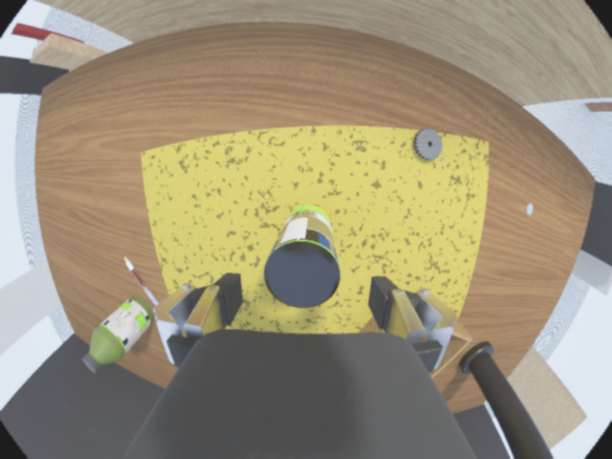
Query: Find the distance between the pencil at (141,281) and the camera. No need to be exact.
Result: Around 31 cm
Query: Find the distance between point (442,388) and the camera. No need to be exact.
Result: Around 38 cm
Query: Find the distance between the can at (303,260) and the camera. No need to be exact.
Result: Around 14 cm
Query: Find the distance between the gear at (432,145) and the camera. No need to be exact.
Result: Around 23 cm
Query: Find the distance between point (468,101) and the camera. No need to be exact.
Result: Around 21 cm
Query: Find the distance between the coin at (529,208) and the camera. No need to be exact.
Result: Around 25 cm
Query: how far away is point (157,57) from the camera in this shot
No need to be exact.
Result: Around 21 cm
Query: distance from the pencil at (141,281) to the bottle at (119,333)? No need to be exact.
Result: Around 10 cm
